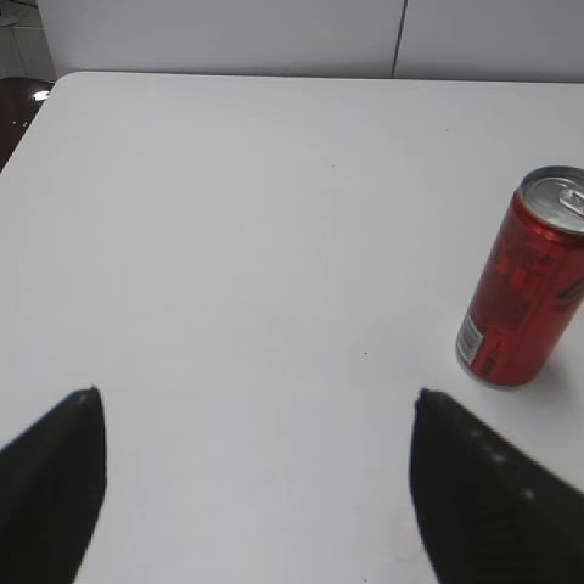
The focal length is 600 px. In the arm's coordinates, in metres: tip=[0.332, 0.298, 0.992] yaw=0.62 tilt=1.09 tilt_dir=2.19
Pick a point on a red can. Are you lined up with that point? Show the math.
Red can: pixel (535, 280)
Spot straight below the gripper: below the image
Gap right in the image ~ 0.158 m
Gap up in the image ~ 0.164 m
Image right, in the arm's axes = (cos(yaw), sin(yaw)) = (cos(0.62), sin(0.62)) = (0.814, 0.581)
Image up, in the arm's axes = (-sin(yaw), cos(yaw)) = (-0.581, 0.814)
Move = gap right * image right + gap up * image up = 0.158 * (0.814, 0.581) + 0.164 * (-0.581, 0.814) = (0.033, 0.225) m
New position = tip + move = (0.332, 0.298) + (0.033, 0.225) = (0.365, 0.523) m
Length of the move = sqrt(0.033**2 + 0.225**2) = 0.227 m
Lined up (within 0.02 m)? 0.227 >= 0.02, so no
